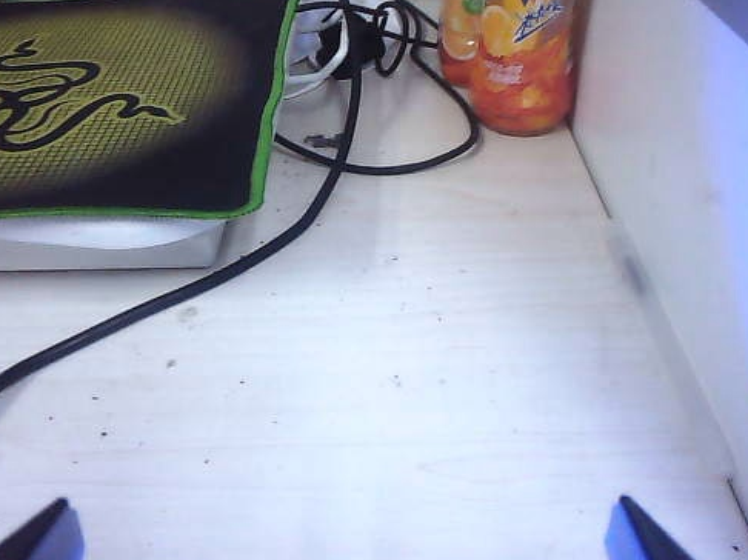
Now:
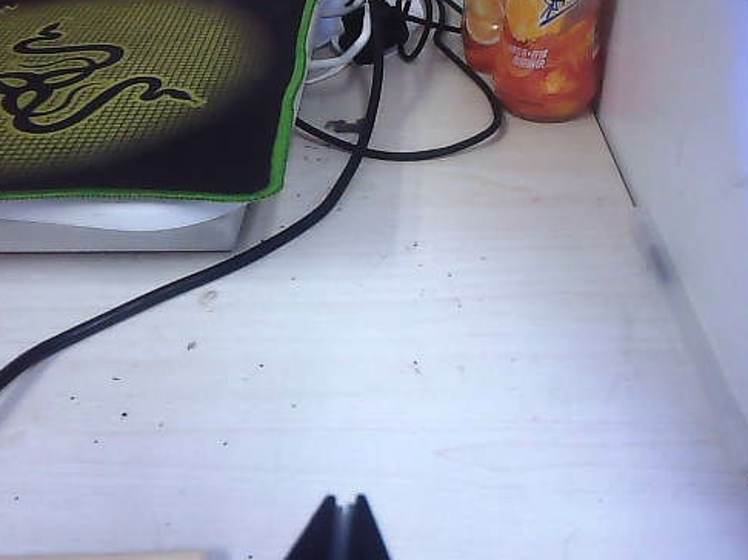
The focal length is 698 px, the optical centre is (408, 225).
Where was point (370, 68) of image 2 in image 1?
[347, 83]
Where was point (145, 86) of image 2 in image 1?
[122, 104]
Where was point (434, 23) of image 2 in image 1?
[411, 39]
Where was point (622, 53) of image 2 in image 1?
[595, 68]
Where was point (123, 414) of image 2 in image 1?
[102, 434]
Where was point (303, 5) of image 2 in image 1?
[281, 22]
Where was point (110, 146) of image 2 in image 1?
[87, 164]
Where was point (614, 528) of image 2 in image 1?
[594, 537]
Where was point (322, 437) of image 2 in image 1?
[304, 453]
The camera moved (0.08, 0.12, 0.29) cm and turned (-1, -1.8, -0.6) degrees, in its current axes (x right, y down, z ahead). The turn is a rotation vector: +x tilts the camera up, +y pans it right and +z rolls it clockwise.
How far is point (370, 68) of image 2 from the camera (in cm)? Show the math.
In image 1: (347, 83)
Lens distortion: small
Without the rotation = (347, 83) rotated by (1, 1.8, 0.6) degrees = (370, 70)
Shift in y = 70 - 68 = 2 px, too small to triangulate
Depth by eye ≈ 50.5 cm
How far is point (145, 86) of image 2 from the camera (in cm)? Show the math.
In image 1: (122, 104)
Lens distortion: small
Without the rotation = (122, 104) rotated by (1, 1.8, 0.6) degrees = (148, 90)
Shift in y = 90 - 86 = 4 px, too small to triangulate
Depth by eye ≈ 33.7 cm
